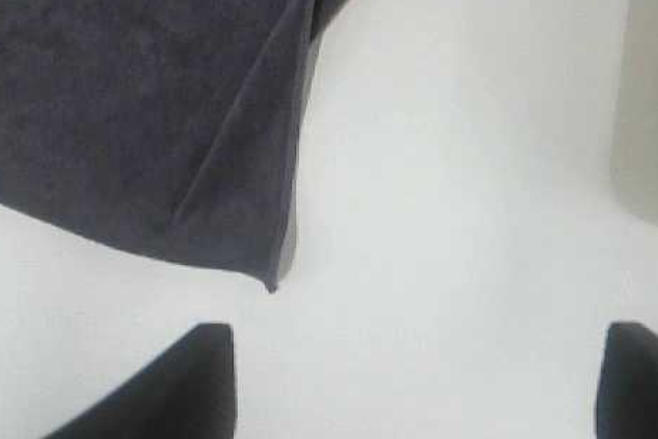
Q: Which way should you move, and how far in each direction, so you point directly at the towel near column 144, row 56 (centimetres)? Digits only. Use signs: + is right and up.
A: [-14, 0]
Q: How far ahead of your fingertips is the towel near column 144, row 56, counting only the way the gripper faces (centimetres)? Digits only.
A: 29
